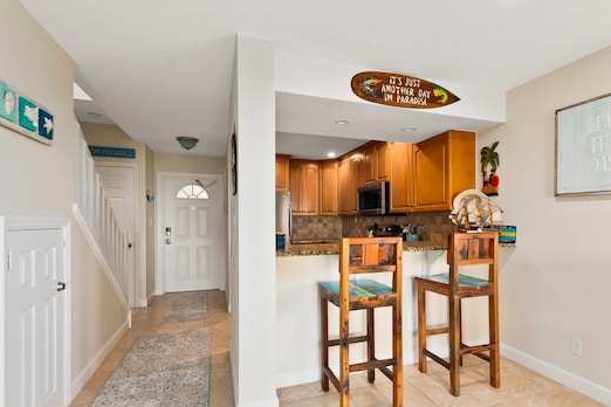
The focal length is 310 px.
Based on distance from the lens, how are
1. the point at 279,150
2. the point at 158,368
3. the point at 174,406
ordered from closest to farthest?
the point at 174,406, the point at 158,368, the point at 279,150

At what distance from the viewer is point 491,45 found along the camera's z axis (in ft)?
6.51

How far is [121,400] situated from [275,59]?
101 inches

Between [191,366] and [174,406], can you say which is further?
[191,366]

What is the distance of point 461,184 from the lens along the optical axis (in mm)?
2939

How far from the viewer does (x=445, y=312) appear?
8.72ft

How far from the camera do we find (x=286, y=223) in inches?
171

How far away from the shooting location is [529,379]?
7.21 ft

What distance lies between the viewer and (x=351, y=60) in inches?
87.7

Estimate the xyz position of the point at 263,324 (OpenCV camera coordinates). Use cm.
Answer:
(-25, 75, 191)

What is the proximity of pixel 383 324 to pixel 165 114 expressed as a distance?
2.99 m

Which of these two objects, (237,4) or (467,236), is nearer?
(237,4)

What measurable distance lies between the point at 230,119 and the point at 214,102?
0.21 meters

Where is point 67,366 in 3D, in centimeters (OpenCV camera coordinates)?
(-157, 109, 215)

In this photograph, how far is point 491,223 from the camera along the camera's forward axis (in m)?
2.64

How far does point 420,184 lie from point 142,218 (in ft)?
12.3

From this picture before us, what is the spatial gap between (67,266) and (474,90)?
3.37 m

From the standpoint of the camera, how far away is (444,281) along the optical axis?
2.28m

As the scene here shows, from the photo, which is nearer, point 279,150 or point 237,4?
point 237,4

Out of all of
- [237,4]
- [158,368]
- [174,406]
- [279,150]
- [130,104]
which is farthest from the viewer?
[279,150]

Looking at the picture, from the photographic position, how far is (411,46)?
6.66 ft

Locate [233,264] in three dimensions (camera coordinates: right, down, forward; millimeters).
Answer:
(-526, 465, 2352)

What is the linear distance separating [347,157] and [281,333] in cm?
355
